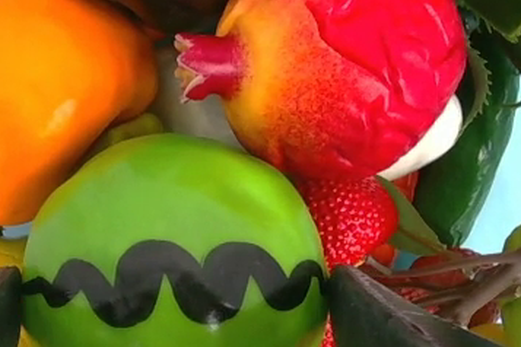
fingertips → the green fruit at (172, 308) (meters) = 0.032
